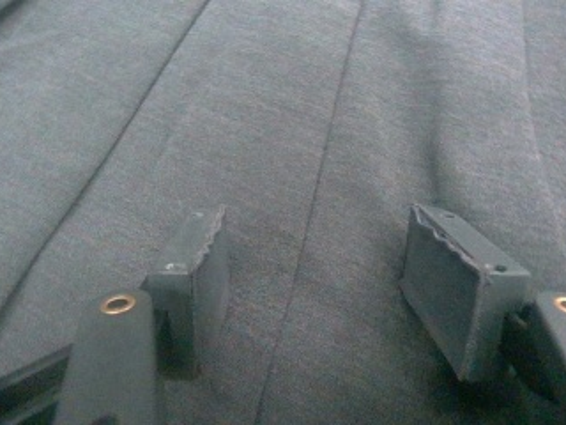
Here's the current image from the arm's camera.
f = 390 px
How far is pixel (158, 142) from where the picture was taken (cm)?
14.6
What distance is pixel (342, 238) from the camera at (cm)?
11.4
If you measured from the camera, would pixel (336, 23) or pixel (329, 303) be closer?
pixel (329, 303)
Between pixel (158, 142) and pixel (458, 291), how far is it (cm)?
11.6
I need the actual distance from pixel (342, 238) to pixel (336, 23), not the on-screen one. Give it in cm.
11.3
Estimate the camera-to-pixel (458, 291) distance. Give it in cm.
7.6
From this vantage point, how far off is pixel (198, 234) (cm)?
8.5
